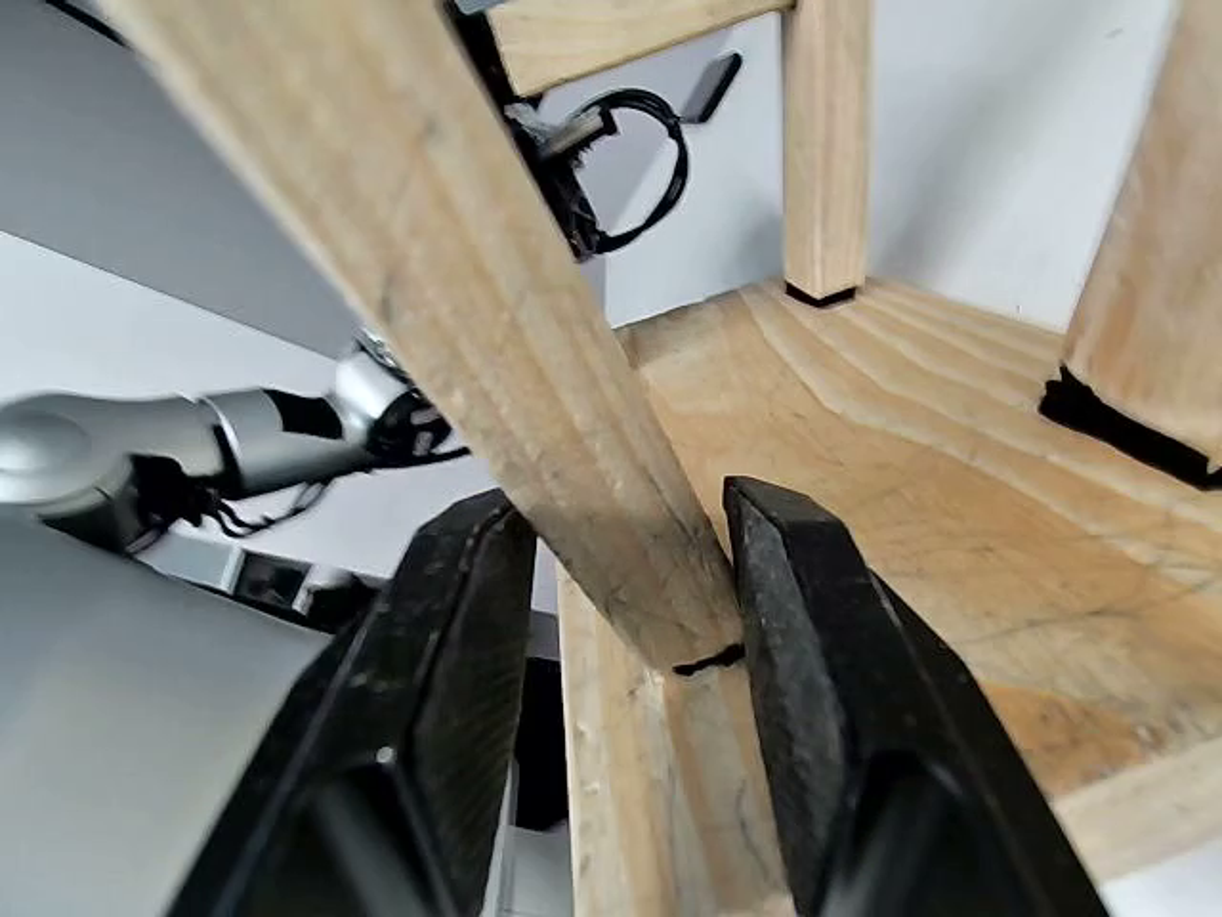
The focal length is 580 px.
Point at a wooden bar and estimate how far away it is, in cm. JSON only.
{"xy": [829, 33], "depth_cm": 21.4}
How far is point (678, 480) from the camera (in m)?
0.085
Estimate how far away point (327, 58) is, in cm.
5.6
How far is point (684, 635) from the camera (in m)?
0.102
